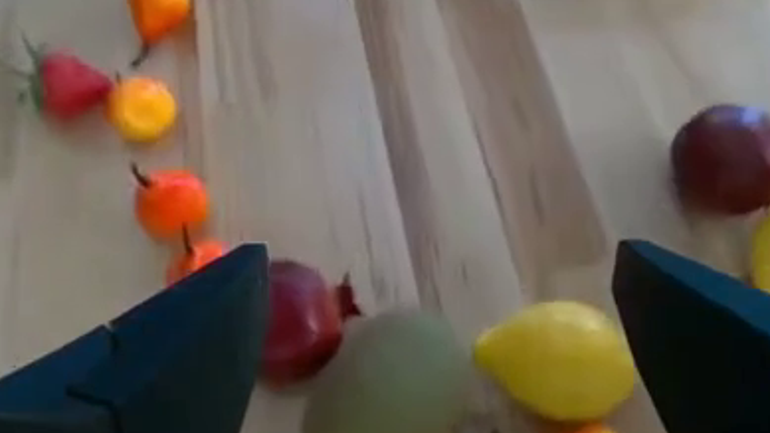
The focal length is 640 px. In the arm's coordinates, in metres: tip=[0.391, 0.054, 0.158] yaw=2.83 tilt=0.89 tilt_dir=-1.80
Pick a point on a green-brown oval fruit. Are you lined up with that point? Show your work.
Green-brown oval fruit: at (386, 404)
Going straight down, the gripper lands at: (458, 397)
Gap right in the picture ≈ -0.024 m
Gap up in the picture ≈ -0.004 m
Picture right, in the arm's axes = (cos(yaw), sin(yaw)) = (cos(2.83), sin(2.83)) = (-0.952, 0.307)
Picture up, in the arm's axes = (-sin(yaw), cos(yaw)) = (-0.307, -0.952)
Move = gap right · picture right + gap up · picture up = -0.024 · (-0.952, 0.307) + (-0.004) · (-0.307, -0.952) = (0.024, -0.004) m
New position = tip + move = (0.391, 0.054) + (0.024, -0.004) = (0.415, 0.050) m
Distance to move = √(0.024² + (-0.004)²) = 0.024 m
Lined up (within 0.02 m)? 0.024 ≥ 0.02, so no
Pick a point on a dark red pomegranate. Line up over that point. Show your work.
Dark red pomegranate: at (729, 147)
Going straight down, the gripper lands at: (458, 397)
Gap right in the picture ≈ 0.118 m
Gap up in the picture ≈ 0.098 m
Picture right, in the arm's axes = (cos(yaw), sin(yaw)) = (cos(2.83), sin(2.83)) = (-0.952, 0.307)
Picture up, in the arm's axes = (-sin(yaw), cos(yaw)) = (-0.307, -0.952)
Move = gap right · picture right + gap up · picture up = 0.118 · (-0.952, 0.307) + 0.098 · (-0.307, -0.952) = (-0.142, -0.057) m
New position = tip + move = (0.391, 0.054) + (-0.142, -0.057) = (0.249, -0.003) m
Distance to move = √((-0.142)² + (-0.057)²) = 0.153 m
Lined up already (within 0.02 m)? 0.153 ≥ 0.02, so no
